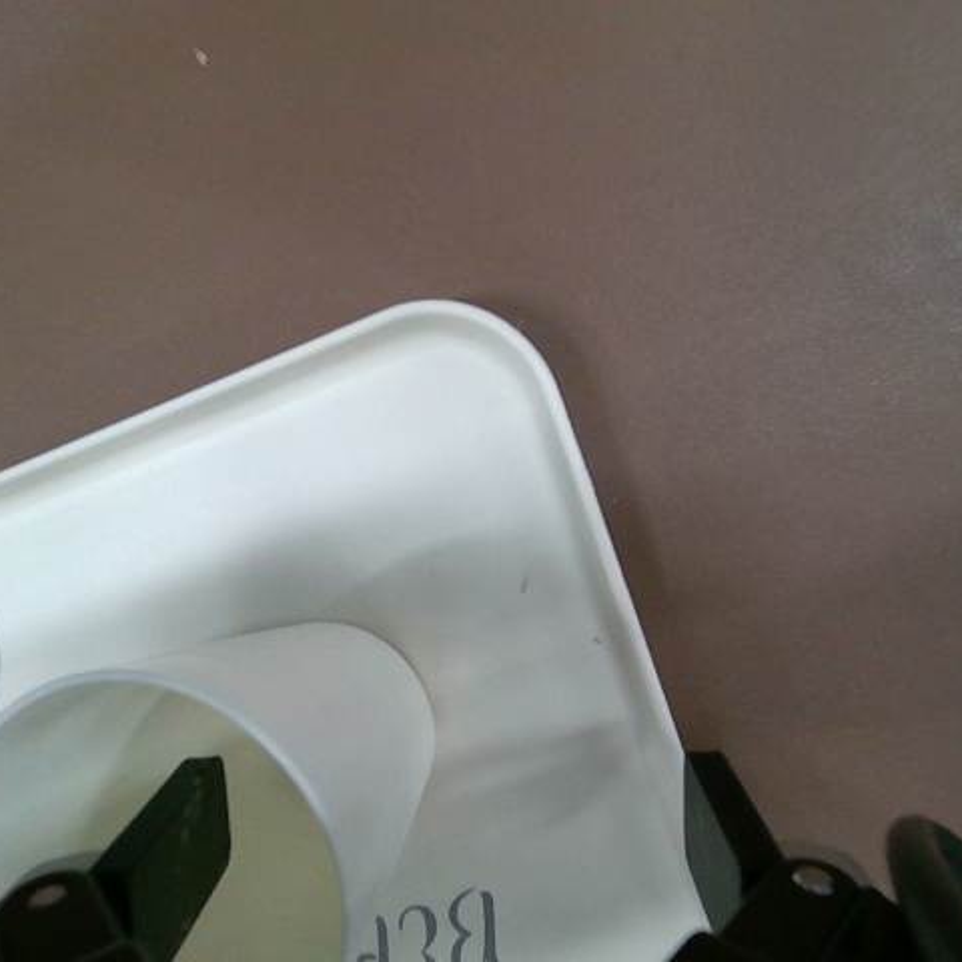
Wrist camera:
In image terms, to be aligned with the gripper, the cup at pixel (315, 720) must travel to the right.
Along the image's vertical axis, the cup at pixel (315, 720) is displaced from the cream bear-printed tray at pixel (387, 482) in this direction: down.
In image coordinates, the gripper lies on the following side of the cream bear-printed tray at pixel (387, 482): right.
